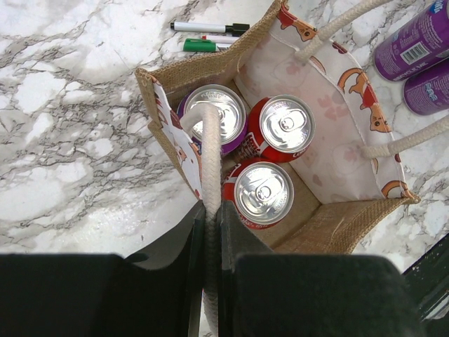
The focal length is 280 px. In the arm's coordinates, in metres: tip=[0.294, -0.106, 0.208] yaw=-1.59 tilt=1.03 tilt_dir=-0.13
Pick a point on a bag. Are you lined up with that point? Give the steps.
Bag: at (348, 179)
Spot straight below the gripper: (191, 210)
Gap right in the picture ≈ 0.150 m
Gap up in the picture ≈ 0.030 m
Picture right, in the arm's axes = (cos(yaw), sin(yaw)) = (cos(-1.59), sin(-1.59)) = (-0.019, -1.000)
Picture up, in the arm's axes = (-sin(yaw), cos(yaw)) = (1.000, -0.019)
Move = gap right · picture right + gap up · picture up = 0.150 · (-0.019, -1.000) + 0.030 · (1.000, -0.019) = (0.027, -0.151) m
New position = tip + move = (0.294, -0.106) + (0.027, -0.151) = (0.321, -0.257) m
Distance to move = √(0.027² + (-0.151)²) = 0.153 m
Lined up (within 0.02 m)? 0.153 ≥ 0.02, so no
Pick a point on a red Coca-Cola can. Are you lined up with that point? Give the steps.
Red Coca-Cola can: at (281, 121)
Spot straight below the gripper: (191, 210)
Gap right in the picture ≈ 0.071 m
Gap up in the picture ≈ 0.077 m
Picture right, in the arm's axes = (cos(yaw), sin(yaw)) = (cos(-1.59), sin(-1.59)) = (-0.019, -1.000)
Picture up, in the arm's axes = (-sin(yaw), cos(yaw)) = (1.000, -0.019)
Move = gap right · picture right + gap up · picture up = 0.071 · (-0.019, -1.000) + 0.077 · (1.000, -0.019) = (0.076, -0.072) m
New position = tip + move = (0.294, -0.106) + (0.076, -0.072) = (0.370, -0.178) m
Distance to move = √(0.076² + (-0.072)²) = 0.105 m
Lined up (within 0.02 m)? 0.105 ≥ 0.02, so no
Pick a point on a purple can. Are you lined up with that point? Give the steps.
Purple can: at (418, 45)
Spot straight below the gripper: (191, 210)
Gap right in the picture ≈ 0.269 m
Gap up in the picture ≈ 0.199 m
Picture right, in the arm's axes = (cos(yaw), sin(yaw)) = (cos(-1.59), sin(-1.59)) = (-0.019, -1.000)
Picture up, in the arm's axes = (-sin(yaw), cos(yaw)) = (1.000, -0.019)
Move = gap right · picture right + gap up · picture up = 0.269 · (-0.019, -1.000) + 0.199 · (1.000, -0.019) = (0.194, -0.273) m
New position = tip + move = (0.294, -0.106) + (0.194, -0.273) = (0.488, -0.379) m
Distance to move = √(0.194² + (-0.273)²) = 0.335 m
Lined up (within 0.02 m)? 0.335 ≥ 0.02, so no
